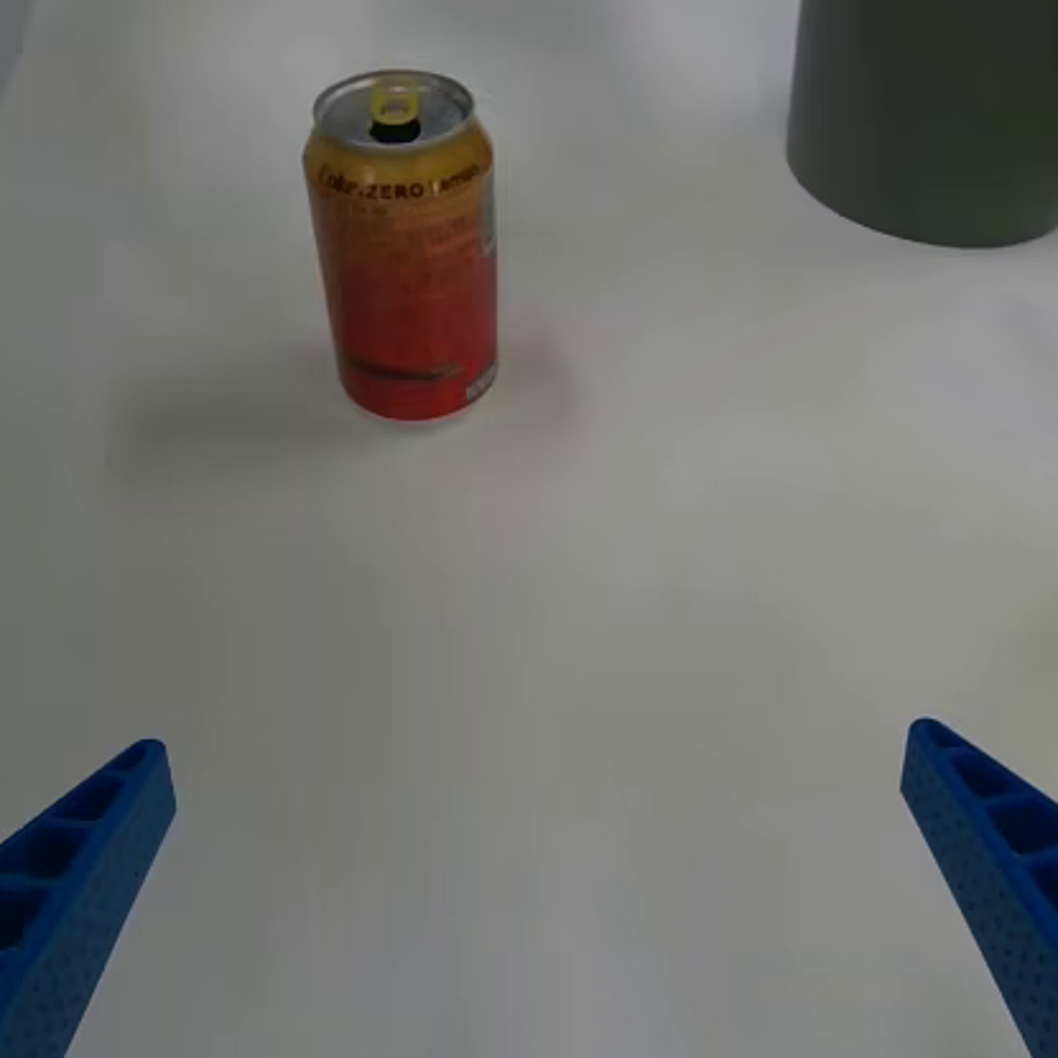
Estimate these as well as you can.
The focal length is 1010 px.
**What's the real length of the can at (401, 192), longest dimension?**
12.8 centimetres

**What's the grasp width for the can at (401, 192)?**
6.3 centimetres

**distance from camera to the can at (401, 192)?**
32.6 centimetres

